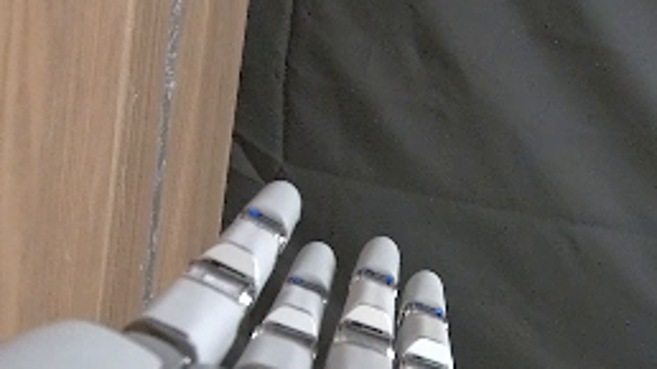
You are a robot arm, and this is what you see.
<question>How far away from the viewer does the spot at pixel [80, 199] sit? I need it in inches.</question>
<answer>12.6</answer>
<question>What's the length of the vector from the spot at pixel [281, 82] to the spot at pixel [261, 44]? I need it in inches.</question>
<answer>1.7</answer>
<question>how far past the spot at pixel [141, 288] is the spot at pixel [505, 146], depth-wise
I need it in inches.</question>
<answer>10.2</answer>
